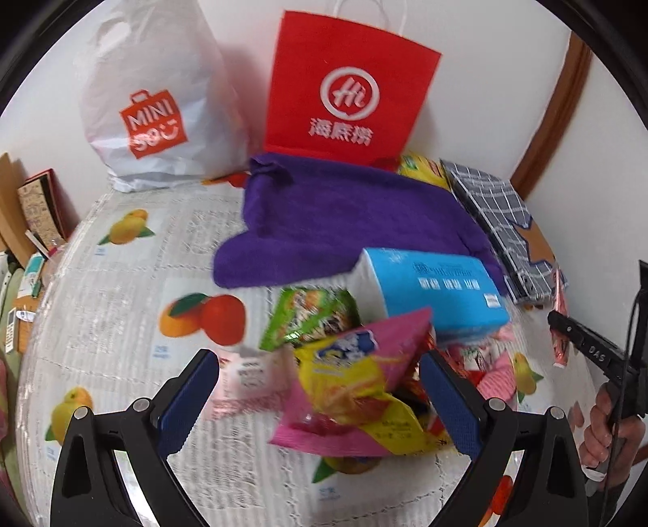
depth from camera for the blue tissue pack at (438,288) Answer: 0.200 m
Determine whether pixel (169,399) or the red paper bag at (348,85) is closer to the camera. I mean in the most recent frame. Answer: Pixel (169,399)
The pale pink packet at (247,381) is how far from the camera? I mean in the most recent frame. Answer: 0.160 m
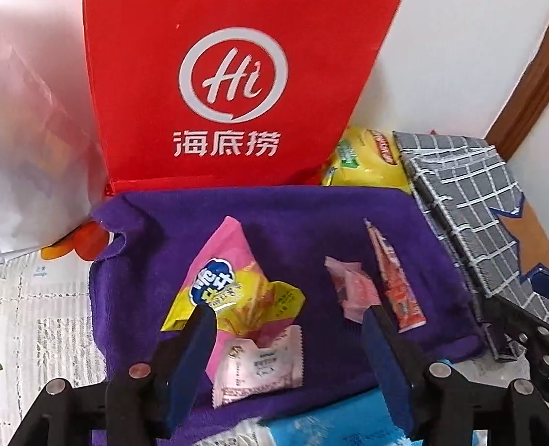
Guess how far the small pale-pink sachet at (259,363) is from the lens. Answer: 0.190 m
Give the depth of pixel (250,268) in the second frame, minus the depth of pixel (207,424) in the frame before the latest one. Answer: 0.060 m
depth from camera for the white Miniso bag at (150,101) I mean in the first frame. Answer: 0.192 m
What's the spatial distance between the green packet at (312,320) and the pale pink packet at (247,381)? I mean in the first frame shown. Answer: 0.065 m
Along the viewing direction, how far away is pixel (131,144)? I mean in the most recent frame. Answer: 0.236 m
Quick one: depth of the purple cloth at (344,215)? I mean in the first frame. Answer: 0.331 m
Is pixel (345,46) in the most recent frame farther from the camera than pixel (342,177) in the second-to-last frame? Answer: Nope
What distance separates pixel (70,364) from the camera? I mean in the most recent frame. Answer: 0.190 m
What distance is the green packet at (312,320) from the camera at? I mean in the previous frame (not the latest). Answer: 0.182 m
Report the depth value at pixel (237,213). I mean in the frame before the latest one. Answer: 0.297 m
